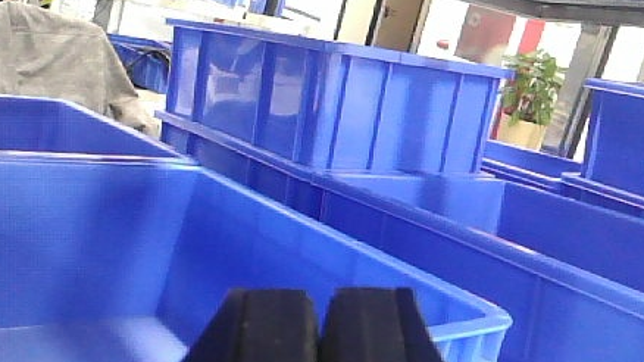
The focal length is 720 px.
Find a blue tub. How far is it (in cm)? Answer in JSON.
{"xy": [327, 105], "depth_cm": 86.8}
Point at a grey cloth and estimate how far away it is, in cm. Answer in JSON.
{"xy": [30, 50], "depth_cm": 199.5}
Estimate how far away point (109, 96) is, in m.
2.117
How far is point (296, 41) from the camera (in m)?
0.893
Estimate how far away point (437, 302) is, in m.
0.457
